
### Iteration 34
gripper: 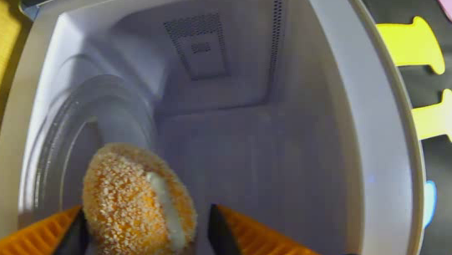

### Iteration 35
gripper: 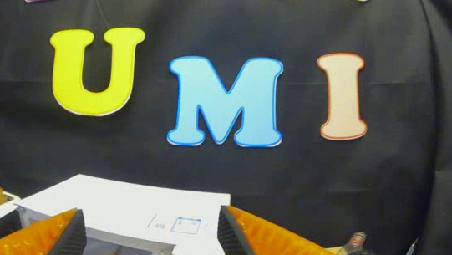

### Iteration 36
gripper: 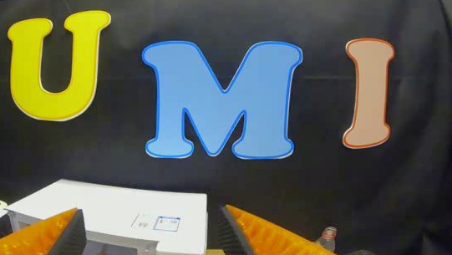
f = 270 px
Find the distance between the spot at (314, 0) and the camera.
62.6 centimetres
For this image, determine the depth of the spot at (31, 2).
55.5 centimetres
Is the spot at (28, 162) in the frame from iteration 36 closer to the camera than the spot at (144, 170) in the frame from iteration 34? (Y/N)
N
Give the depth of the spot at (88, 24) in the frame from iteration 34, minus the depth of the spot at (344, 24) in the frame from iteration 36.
-48.0 centimetres
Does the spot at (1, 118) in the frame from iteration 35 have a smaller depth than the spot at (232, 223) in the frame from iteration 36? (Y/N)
N
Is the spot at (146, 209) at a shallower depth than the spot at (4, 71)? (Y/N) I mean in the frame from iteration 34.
Y
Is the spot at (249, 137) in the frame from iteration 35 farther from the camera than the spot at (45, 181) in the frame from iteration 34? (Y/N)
Y
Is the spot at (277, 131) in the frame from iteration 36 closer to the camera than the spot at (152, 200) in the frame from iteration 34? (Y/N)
N
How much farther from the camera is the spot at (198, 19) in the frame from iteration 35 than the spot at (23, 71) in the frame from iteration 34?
52.1 centimetres
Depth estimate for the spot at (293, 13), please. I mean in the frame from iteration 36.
62.4 centimetres
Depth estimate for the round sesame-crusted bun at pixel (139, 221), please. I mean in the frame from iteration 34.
10.9 centimetres
